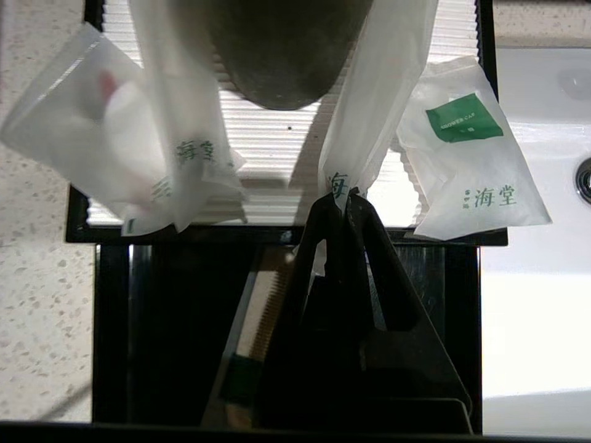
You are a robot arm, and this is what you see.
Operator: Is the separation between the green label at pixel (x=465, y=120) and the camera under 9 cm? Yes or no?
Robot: no
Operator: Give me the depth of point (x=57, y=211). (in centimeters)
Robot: Maybe 26.0 cm.
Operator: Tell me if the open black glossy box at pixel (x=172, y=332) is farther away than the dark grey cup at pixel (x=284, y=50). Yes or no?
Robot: yes
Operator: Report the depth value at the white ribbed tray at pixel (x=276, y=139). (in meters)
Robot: 0.199 m from the camera.
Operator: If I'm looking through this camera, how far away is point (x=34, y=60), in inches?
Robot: It's 10.8 in away.
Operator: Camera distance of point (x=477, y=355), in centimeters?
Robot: About 21.4 cm from the camera.
